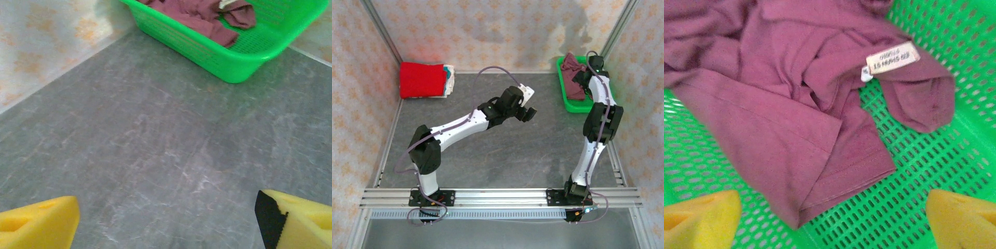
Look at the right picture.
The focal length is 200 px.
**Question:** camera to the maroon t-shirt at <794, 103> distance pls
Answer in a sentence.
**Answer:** The maroon t-shirt at <794, 103> sits about 19.3cm away.

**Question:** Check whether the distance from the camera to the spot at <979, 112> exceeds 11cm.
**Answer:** Yes.

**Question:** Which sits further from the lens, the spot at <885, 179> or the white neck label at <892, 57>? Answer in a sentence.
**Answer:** The spot at <885, 179> is further away.

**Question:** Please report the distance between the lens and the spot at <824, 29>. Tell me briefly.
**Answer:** Roughly 17.4cm from the viewpoint.

